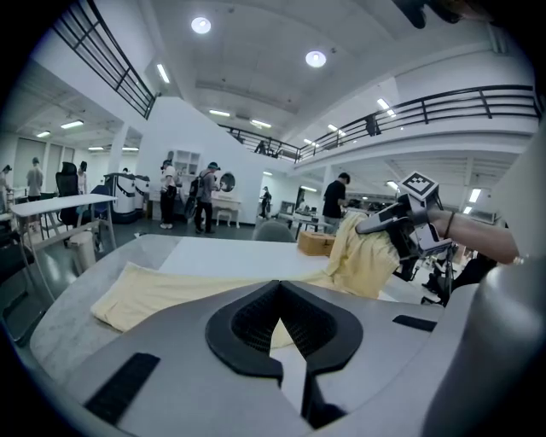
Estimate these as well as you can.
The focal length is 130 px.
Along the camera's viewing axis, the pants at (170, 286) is 239 millimeters out.
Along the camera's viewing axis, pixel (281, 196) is 7006 millimeters out.
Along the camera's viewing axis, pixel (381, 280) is 190 millimeters out.
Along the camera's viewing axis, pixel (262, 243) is 690 millimeters out.
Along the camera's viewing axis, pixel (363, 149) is 2547 millimeters out.
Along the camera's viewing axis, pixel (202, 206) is 2586 millimeters out.
